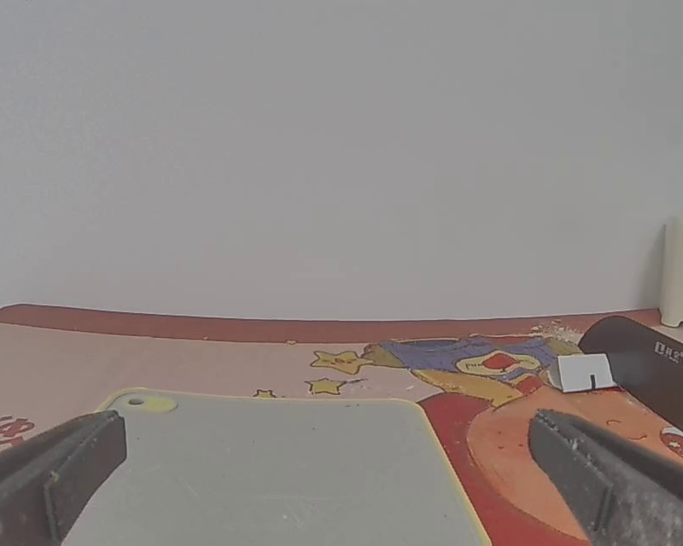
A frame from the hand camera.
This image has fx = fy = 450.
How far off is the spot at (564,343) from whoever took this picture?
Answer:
~534 mm
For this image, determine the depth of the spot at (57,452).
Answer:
~78 mm
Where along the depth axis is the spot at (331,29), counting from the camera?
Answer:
~573 mm
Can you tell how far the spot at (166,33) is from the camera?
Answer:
~556 mm
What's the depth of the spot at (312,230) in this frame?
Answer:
~615 mm
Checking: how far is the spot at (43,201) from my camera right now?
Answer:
~579 mm
